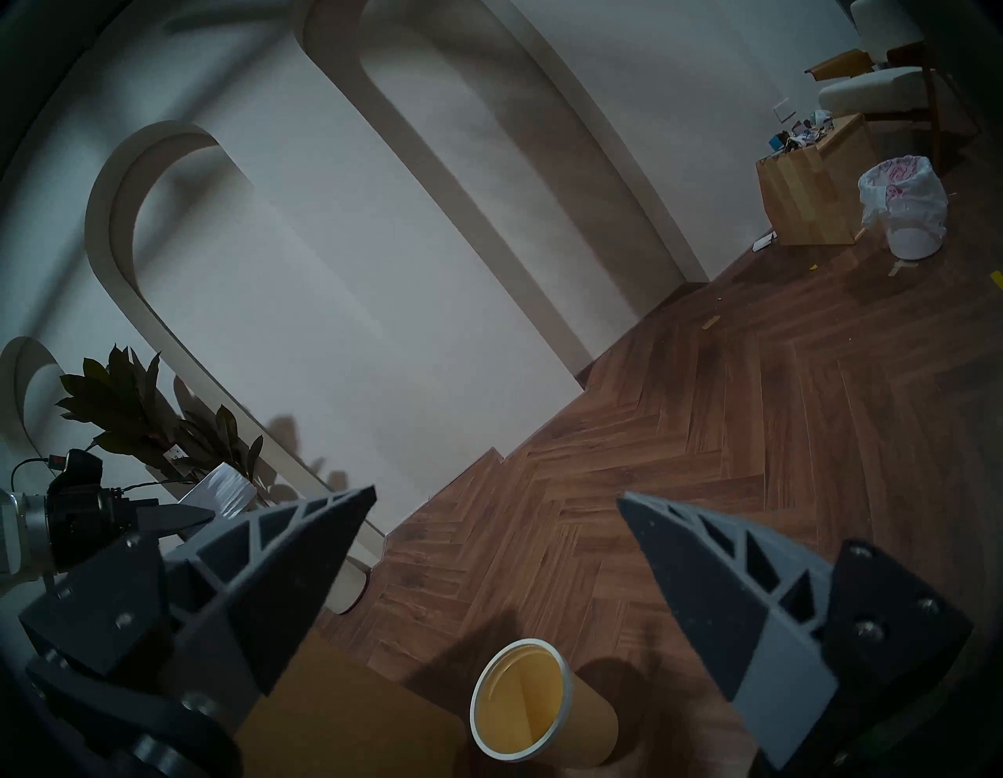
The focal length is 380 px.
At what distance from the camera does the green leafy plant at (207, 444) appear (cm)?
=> Roughly 147.5 cm from the viewpoint.
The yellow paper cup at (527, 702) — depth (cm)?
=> 67.5 cm from the camera.
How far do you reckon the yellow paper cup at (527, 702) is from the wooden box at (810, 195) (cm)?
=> roughly 178.4 cm
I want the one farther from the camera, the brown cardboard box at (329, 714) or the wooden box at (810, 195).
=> The wooden box is the more distant one.
